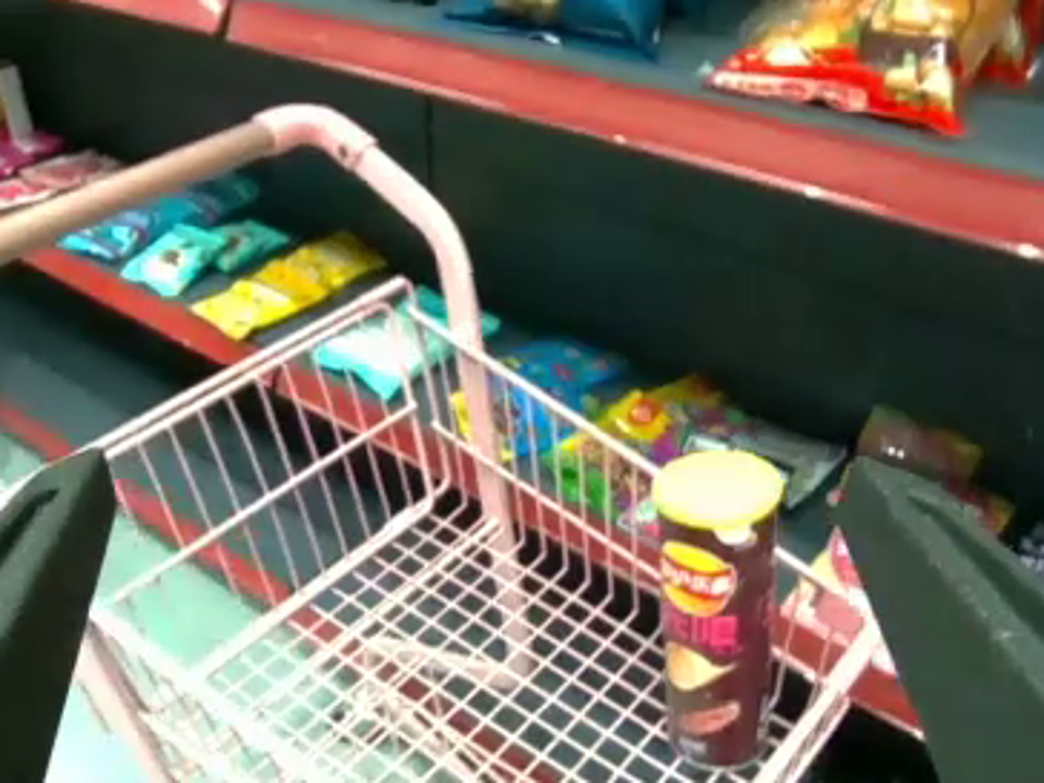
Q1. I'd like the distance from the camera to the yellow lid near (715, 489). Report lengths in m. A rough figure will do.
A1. 0.50 m.

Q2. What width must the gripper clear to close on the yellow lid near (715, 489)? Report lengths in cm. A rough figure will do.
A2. 7 cm.

